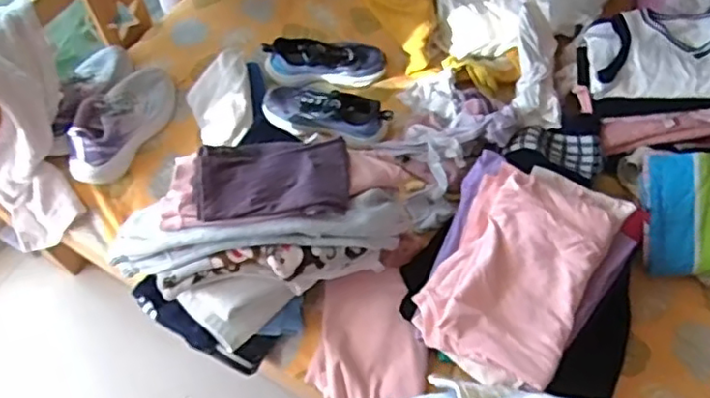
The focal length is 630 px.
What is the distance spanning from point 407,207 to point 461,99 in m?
0.20

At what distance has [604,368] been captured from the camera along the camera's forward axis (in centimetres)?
92.0

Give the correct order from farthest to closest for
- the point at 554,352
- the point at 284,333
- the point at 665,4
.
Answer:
the point at 665,4 → the point at 284,333 → the point at 554,352

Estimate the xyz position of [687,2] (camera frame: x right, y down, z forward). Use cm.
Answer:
(60.9, -36.1, 116.0)

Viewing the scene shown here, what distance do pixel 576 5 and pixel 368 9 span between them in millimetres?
384

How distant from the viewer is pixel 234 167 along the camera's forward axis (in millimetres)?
873

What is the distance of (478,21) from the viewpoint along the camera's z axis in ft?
3.84

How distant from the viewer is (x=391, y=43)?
1.21 meters

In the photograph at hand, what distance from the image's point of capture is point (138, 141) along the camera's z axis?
1059 mm

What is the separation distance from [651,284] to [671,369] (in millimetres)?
125

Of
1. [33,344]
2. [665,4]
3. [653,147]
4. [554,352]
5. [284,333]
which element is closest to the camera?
[554,352]

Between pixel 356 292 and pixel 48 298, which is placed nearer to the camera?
pixel 356 292

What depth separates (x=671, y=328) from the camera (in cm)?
92.9

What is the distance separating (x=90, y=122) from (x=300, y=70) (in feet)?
1.18

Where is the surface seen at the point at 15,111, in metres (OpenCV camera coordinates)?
(-0.516, -0.133, 0.965)

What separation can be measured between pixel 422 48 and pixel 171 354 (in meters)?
0.80

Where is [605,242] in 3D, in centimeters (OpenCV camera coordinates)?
(33.7, 5.9, 85.5)

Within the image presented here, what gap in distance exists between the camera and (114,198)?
3.366 feet

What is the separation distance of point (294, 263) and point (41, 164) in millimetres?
477

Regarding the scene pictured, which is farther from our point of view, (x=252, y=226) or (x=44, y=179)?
(x=44, y=179)

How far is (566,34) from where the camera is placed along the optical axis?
3.721ft

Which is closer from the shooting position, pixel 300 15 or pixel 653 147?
pixel 653 147

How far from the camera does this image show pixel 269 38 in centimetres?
117.3
